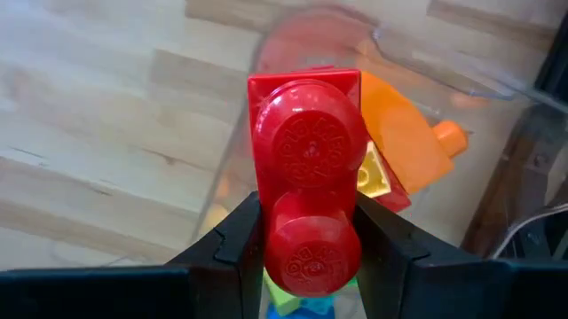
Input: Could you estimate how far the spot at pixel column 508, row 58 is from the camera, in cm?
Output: 21.9 centimetres.
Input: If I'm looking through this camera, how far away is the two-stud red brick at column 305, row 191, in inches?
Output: 3.2 inches.
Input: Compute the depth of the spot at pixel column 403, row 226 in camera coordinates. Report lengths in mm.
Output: 75 millimetres.
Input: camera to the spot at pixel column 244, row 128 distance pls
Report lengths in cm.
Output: 24.9 centimetres.
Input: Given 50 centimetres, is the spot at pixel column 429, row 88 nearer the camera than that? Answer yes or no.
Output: Yes.
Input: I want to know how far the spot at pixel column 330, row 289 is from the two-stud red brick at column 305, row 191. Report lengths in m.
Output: 0.027 metres.
